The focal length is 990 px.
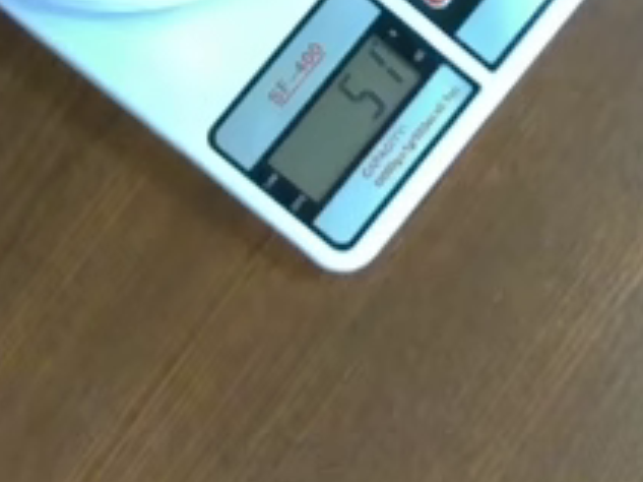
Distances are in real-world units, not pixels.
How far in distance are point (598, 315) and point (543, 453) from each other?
4.7cm

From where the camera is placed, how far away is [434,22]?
1.020 feet

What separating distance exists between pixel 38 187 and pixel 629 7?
0.664ft

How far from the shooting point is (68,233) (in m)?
0.322

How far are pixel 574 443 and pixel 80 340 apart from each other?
0.524ft

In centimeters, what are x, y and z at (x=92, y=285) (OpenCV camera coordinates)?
(-7.3, 1.5, 31.9)

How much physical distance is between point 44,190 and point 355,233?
103 mm

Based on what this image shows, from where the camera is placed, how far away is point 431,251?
317 mm

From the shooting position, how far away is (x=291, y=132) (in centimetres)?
30.5

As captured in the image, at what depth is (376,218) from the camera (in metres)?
0.304

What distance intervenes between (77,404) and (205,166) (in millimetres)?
86

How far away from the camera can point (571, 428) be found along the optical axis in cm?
30.7

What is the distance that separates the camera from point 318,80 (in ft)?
1.006

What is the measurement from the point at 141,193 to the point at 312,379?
81 millimetres

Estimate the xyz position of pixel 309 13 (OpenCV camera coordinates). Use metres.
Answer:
(-0.003, -0.069, 0.308)

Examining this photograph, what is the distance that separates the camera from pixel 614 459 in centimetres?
30.5

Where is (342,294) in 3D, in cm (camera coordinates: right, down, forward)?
(0.7, 1.7, 31.6)

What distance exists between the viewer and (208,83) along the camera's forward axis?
0.304 meters
